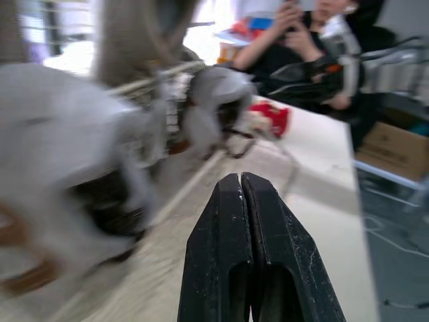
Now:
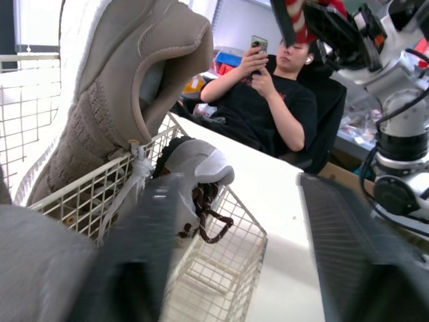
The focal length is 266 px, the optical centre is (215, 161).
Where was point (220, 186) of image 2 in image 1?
[242, 109]
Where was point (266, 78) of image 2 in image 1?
[301, 34]
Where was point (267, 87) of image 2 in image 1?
[303, 44]
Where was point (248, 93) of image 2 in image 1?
[284, 54]
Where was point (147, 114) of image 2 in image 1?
[163, 39]
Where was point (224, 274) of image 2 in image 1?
hidden
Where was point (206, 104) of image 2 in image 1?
[241, 73]
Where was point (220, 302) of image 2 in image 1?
hidden
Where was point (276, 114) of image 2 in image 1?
hidden
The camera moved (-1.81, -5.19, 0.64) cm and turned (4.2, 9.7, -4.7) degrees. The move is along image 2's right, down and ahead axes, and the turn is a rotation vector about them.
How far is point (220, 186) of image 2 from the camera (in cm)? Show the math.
Match in image 1: (242, 109)
Lens distortion: small
Corrected for the turn = (242, 109) rotated by (-4.2, -9.7, 4.7) degrees = (200, 130)
Parallax in y = 130 − 186 = -56 px
Pixels from centre = 130 − 161 = -31 px
Depth = (focal length × move down − pixels from centre × move ahead) / parallax = (266 × (-5.19) − (-31) × 0.64) / (-56) = (-1380.54 − (-19.84)) / (-56) = -1360.7 / (-56) = 24.3 cm
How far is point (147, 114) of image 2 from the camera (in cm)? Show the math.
Match in image 1: (163, 39)
Lens distortion: small
Corrected for the turn = (163, 39) rotated by (-4.2, -9.7, 4.7) degrees = (126, 51)
Parallax in y = 51 − 114 = -63 px
Pixels from centre = 51 − 161 = -110 px
Depth = (focal length × move down − pixels from centre × move ahead) / parallax = (266 × (-5.19) − (-110) × 0.64) / (-63) = (-1380.54 − (-70.4)) / (-63) = -1310.14 / (-63) = 20.8 cm
